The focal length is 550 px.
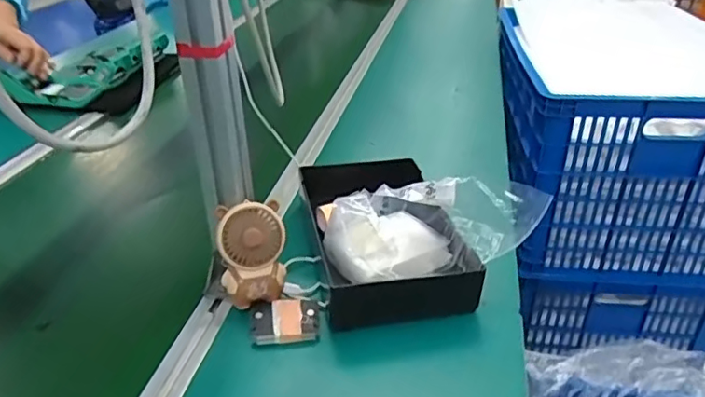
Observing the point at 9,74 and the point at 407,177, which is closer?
the point at 407,177

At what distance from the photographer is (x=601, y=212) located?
107.4cm

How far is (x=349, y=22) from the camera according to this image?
1.830 metres

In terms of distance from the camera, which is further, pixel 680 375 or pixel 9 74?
pixel 9 74

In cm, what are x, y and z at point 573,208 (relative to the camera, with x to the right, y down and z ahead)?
(42.4, 1.9, 106.4)

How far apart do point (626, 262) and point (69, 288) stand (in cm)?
101.4

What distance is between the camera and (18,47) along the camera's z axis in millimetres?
1015

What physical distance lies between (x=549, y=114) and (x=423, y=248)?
48.9 cm

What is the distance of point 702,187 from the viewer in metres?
1.026

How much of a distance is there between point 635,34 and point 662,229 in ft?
1.697

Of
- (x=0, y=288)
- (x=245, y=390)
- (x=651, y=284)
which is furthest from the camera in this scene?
(x=651, y=284)

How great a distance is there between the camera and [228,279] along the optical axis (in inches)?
22.04

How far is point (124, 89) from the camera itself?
44.29 inches

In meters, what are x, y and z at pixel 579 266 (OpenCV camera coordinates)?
(0.468, 0.139, 1.141)

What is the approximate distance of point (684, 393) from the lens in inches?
25.88

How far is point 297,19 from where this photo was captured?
1.842m

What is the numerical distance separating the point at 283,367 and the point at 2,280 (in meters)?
0.364

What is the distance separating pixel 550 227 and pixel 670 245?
0.817ft

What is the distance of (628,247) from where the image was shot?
1115mm

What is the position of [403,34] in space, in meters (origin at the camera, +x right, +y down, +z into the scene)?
(0.169, -0.549, 1.846)

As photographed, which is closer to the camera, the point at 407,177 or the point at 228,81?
the point at 228,81

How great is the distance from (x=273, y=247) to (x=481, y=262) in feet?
0.699

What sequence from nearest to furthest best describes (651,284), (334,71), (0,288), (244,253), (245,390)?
(245,390), (244,253), (0,288), (651,284), (334,71)
